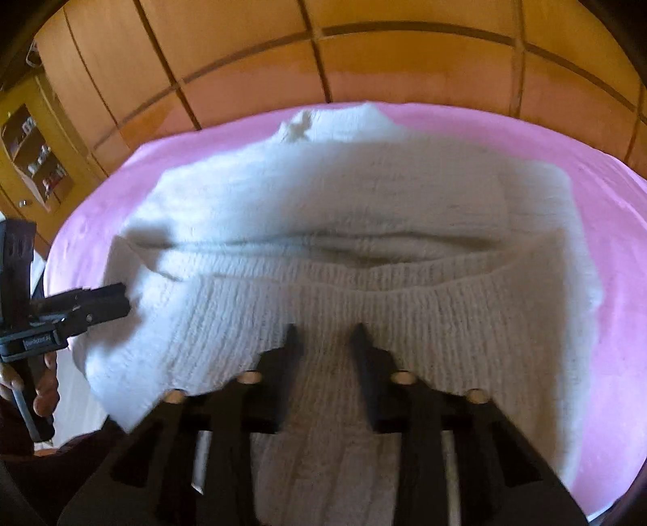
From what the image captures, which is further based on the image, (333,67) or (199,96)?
(199,96)

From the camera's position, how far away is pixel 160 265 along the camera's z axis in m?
0.185

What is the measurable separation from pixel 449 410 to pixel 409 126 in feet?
1.121

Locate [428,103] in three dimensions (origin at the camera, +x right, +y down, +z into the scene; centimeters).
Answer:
(20.8, -32.3, 37.4)

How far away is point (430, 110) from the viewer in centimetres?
33.4

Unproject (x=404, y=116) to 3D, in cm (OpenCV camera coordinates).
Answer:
(13.1, -23.8, 32.0)

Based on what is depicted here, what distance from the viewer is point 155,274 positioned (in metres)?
0.178

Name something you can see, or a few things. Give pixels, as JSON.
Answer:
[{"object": "small shelf cabinet", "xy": [32, 153]}, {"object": "white knit sweater", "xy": [323, 202]}, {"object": "orange wooden panelled wall", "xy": [404, 60]}, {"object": "pink sheet", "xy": [626, 251]}]

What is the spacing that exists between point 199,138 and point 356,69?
37.4cm

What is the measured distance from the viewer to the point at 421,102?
37.7 cm

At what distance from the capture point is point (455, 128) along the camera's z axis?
0.905 feet

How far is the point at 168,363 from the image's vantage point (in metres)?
0.131

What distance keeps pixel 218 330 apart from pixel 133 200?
0.384 metres

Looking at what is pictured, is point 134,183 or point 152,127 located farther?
point 152,127

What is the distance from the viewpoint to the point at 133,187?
39.7 centimetres

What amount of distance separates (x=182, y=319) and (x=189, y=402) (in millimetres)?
92

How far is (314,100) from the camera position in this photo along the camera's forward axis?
0.442 metres

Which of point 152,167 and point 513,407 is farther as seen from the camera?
point 152,167
